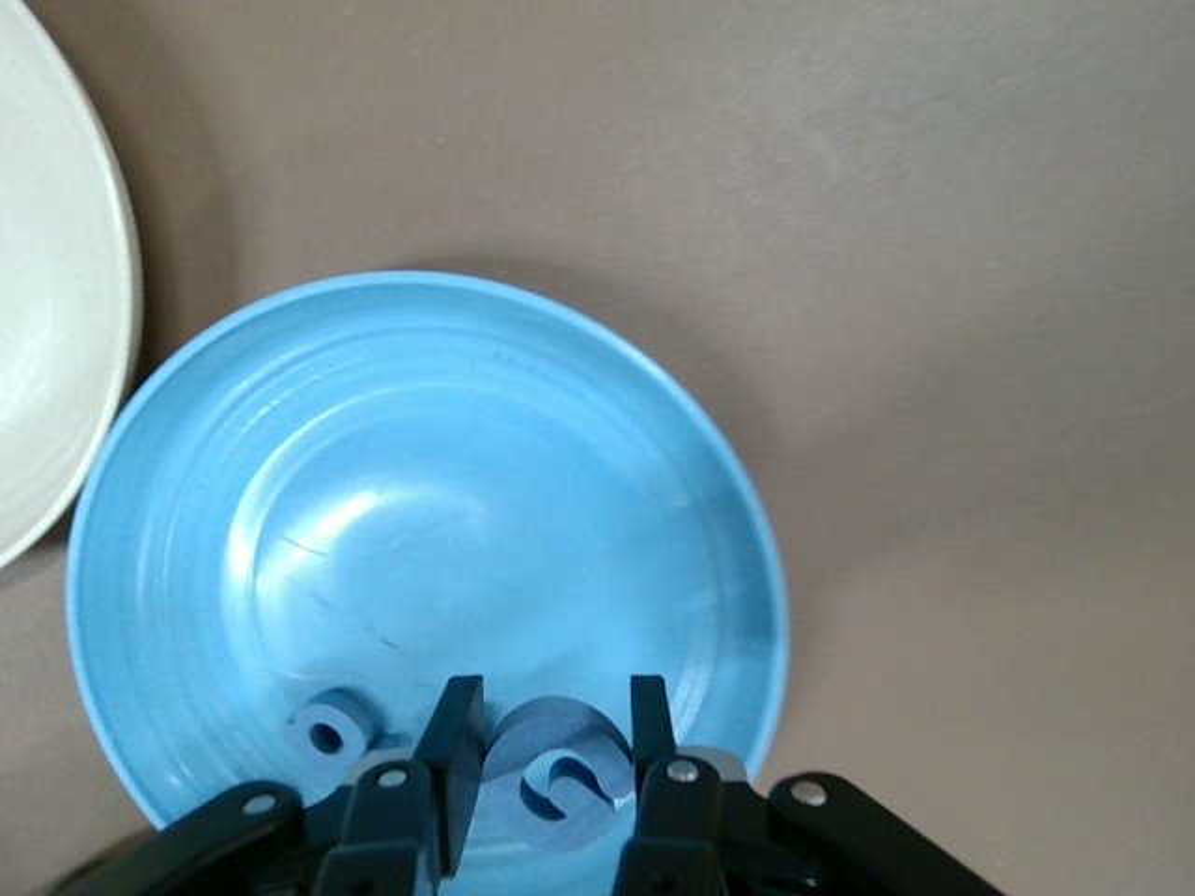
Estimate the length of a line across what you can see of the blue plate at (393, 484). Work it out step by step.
Actual size: about 18.7 cm
Edge pixels: (70, 566), (758, 505)
Size in the image = sqrt((758 - 70)^2 + (566 - 505)^2) = 691 px
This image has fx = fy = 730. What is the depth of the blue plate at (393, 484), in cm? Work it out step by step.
Depth = focal length * actual size / size in the image = 730 * 18.7 / 691 = 19.8 cm
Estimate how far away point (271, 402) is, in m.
0.20
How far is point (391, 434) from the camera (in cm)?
21.0
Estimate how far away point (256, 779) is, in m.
0.22
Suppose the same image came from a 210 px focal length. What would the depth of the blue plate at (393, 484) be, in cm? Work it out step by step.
Depth = focal length * actual size / size in the image = 210 * 18.7 / 691 = 5.7 cm
